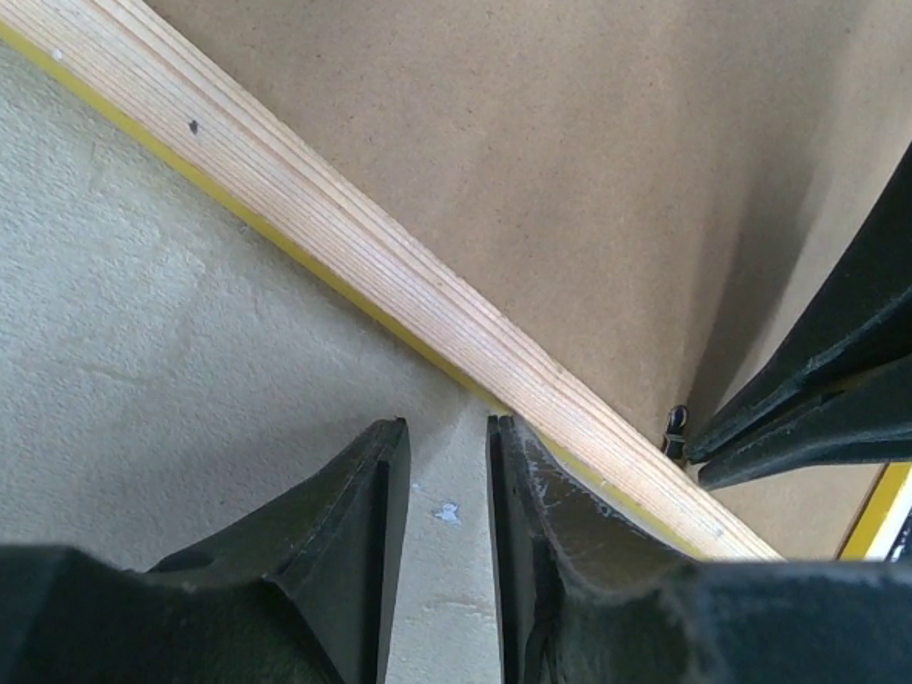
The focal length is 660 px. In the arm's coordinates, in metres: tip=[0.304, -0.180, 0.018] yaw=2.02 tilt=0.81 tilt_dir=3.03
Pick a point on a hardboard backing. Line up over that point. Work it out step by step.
Hardboard backing: at (621, 114)
Spot straight below the gripper: (431, 420)
Offset right in the image ~ 0.047 m
Offset up in the image ~ 0.072 m
Image right, in the arm's axes = (cos(yaw), sin(yaw)) = (cos(2.02), sin(2.02)) = (-0.434, 0.901)
Image up, in the arm's axes = (-sin(yaw), cos(yaw)) = (-0.901, -0.434)
Move = offset right * image right + offset up * image up = 0.047 * (-0.434, 0.901) + 0.072 * (-0.901, -0.434) = (-0.085, 0.011) m
Target = tip + move = (0.304, -0.180) + (-0.085, 0.011) = (0.219, -0.169) m
Distance to move = sqrt((-0.085)**2 + 0.011**2) = 0.086 m
Already lined up (within 0.02 m)? 0.086 >= 0.02, so no
